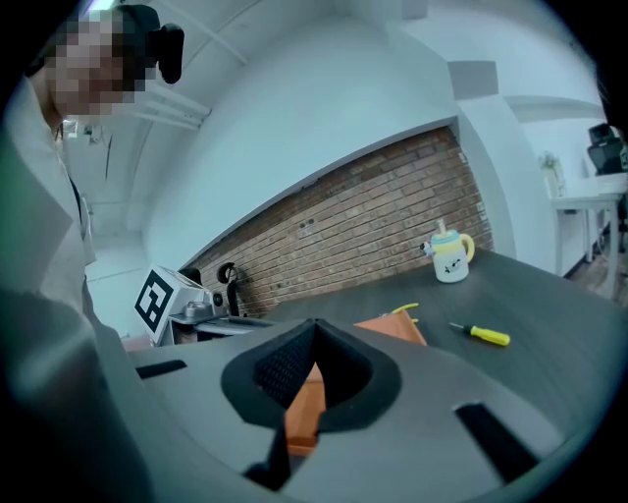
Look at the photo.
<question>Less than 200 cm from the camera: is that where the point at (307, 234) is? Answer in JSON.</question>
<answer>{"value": true}</answer>
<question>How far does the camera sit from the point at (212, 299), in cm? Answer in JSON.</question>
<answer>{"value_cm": 16.2}</answer>
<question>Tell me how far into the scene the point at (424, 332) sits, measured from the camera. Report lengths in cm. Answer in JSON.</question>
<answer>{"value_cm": 27.4}</answer>
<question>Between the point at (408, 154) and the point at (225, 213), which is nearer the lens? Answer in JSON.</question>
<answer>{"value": "point at (408, 154)"}</answer>
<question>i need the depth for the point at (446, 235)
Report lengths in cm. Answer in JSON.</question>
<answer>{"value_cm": 38.7}</answer>
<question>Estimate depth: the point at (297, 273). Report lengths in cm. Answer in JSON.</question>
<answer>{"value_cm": 106.5}</answer>
